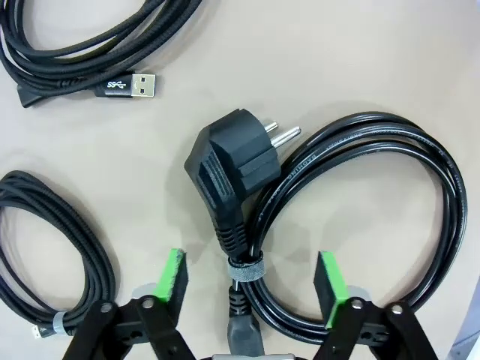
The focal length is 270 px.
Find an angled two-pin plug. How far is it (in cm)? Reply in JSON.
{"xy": [226, 169], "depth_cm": 11.5}
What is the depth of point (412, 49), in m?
0.125
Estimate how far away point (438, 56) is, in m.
0.125
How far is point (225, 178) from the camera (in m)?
0.116
